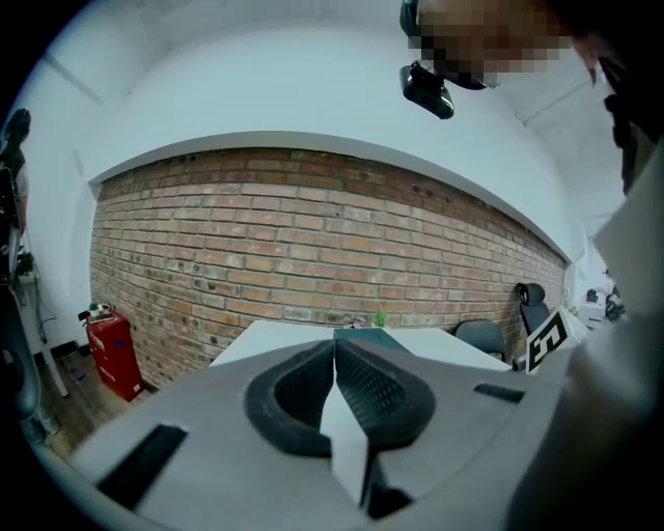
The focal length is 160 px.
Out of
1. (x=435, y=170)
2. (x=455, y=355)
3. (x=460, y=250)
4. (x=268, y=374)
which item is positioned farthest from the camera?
(x=460, y=250)

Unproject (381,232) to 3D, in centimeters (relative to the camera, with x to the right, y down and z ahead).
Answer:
(19.4, -12.3, 59.4)

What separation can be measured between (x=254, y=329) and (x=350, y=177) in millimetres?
662

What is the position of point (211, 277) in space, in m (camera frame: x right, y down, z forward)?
(-0.480, 0.053, 0.531)

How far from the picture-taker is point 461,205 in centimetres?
63.4

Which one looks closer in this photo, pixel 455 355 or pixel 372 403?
pixel 372 403

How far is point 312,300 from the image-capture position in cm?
56.9

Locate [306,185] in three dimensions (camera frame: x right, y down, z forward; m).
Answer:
(-0.099, -0.307, 0.566)

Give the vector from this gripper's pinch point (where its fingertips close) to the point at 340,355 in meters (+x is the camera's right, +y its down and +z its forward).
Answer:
(-0.002, 0.010, -0.010)

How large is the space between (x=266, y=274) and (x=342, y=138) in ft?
1.81

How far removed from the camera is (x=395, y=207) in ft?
1.97

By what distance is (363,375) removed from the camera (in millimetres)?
77

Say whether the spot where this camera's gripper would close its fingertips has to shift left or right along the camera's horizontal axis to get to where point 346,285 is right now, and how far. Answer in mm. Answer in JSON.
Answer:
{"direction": "right", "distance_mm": 44}

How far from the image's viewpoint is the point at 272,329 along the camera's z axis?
1.608 ft

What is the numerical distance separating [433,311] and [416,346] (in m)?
0.25

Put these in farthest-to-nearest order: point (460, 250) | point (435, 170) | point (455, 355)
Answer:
1. point (460, 250)
2. point (435, 170)
3. point (455, 355)

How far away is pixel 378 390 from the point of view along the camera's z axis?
65 millimetres

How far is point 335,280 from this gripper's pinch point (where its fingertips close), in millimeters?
468

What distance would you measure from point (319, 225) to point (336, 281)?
219 mm

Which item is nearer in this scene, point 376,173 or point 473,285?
point 376,173

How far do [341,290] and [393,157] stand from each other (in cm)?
54.6

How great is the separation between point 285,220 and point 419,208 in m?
0.56

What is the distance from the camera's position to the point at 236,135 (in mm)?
416

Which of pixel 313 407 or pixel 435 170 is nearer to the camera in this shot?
pixel 313 407

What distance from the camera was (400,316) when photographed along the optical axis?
60.3cm

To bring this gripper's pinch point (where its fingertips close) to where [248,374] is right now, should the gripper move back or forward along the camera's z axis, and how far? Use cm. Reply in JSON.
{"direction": "back", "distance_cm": 5.1}

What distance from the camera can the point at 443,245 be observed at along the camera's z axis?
0.62 m
